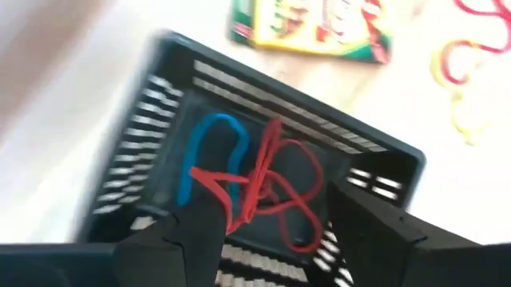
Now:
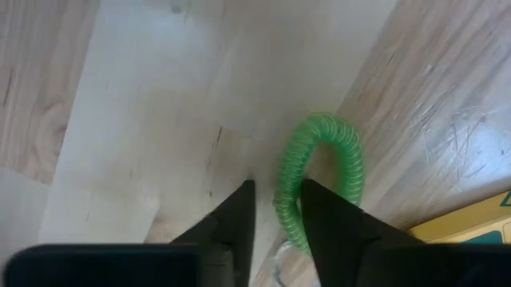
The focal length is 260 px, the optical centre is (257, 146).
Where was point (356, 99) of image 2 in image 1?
out of view
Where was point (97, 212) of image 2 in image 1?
out of view
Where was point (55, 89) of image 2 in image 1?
out of view
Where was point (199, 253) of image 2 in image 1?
on the gripper
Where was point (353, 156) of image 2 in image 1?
out of view
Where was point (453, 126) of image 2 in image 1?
out of view
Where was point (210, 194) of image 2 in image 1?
out of view
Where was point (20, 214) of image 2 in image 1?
out of view
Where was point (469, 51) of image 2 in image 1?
out of view
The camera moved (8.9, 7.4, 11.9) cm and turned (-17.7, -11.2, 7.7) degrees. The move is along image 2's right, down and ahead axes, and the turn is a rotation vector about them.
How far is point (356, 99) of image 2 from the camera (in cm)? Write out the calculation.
Same point in image 1: out of view, so can't triangulate
Estimated depth ≈ 9.5 cm
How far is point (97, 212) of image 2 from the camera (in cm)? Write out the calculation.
Same point in image 1: out of view, so can't triangulate
Estimated depth ≈ 11.1 cm
